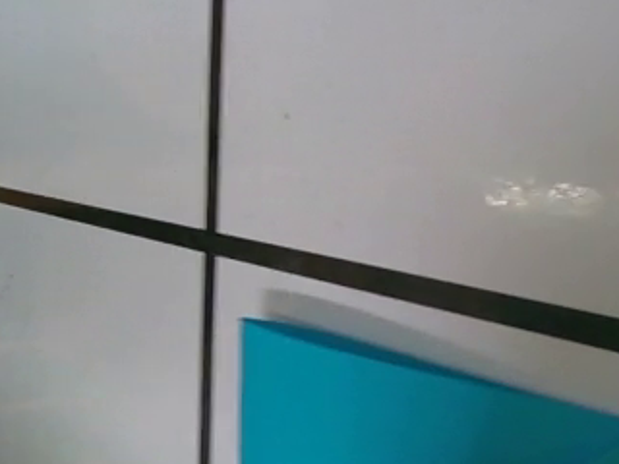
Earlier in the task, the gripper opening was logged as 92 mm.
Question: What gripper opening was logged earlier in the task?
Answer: The gripper opening was logged as 92 mm.

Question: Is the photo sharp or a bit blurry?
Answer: The photo is a bit soft and blurry, without much fine detail.

Question: Give the depth of the spot at [484, 207] relative to the camera. [m]
Answer: 0.095 metres.

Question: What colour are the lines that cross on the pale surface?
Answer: Very dark, almost black

Question: How far is the spot at [117, 339] from where the picture was taken in m?
Answer: 0.162 metres.

Question: what depth is the paper at [378, 447] at
[m]
Answer: 0.103 metres.

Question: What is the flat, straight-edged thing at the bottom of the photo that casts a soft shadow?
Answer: It looks like a sheet of paper or card, possibly folded.

